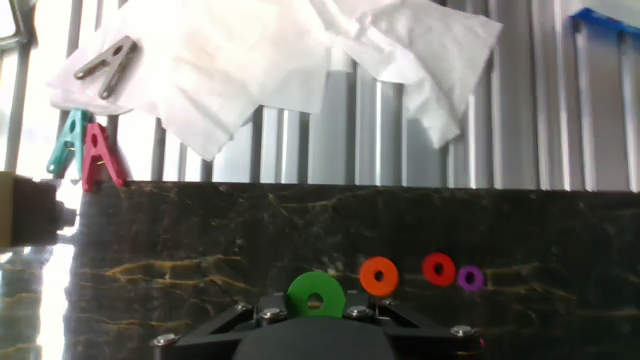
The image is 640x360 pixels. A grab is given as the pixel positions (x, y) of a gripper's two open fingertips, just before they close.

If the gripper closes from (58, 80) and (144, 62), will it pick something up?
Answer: No

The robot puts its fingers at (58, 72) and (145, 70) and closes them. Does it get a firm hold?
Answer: No

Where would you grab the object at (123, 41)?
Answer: [[88, 46], [134, 80]]

